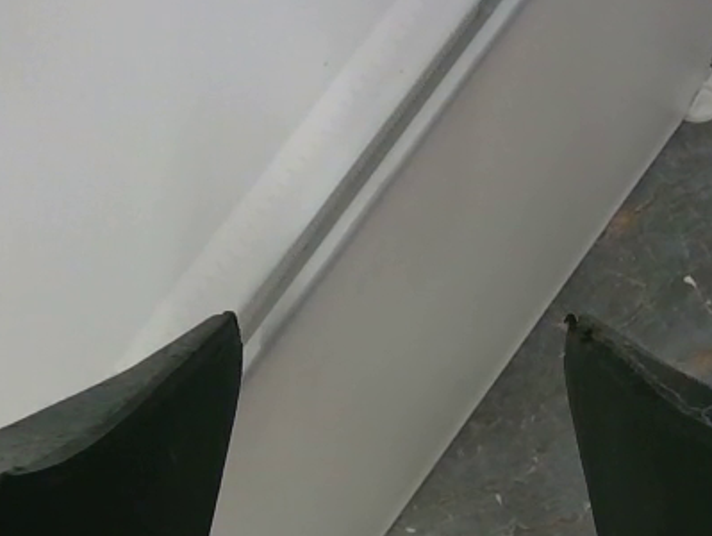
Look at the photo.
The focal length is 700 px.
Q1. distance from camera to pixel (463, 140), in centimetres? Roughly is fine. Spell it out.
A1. Eighteen centimetres.

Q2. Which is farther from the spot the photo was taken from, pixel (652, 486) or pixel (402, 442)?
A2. Pixel (402, 442).

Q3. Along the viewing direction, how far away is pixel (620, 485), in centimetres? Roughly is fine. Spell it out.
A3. Eleven centimetres.

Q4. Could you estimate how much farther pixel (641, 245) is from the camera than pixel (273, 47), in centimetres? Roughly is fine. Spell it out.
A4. Twenty-five centimetres.

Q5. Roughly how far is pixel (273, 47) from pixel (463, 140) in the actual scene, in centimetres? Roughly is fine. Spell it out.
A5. Five centimetres.

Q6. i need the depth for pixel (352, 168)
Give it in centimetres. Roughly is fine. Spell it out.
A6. Sixteen centimetres.

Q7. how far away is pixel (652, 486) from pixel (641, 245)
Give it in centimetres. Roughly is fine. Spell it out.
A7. Thirty-six centimetres.

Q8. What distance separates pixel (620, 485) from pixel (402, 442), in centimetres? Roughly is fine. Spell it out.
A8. Twenty-three centimetres.

